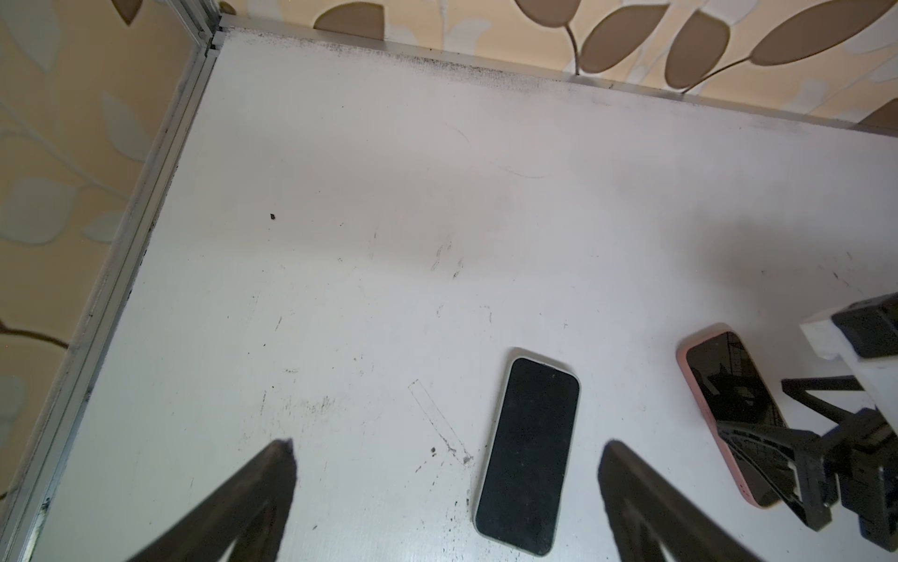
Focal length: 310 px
For the fingertips to be even with the pink phone case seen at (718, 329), the arm must advance 225 mm.
The side of the gripper that the pink phone case is on is the right.
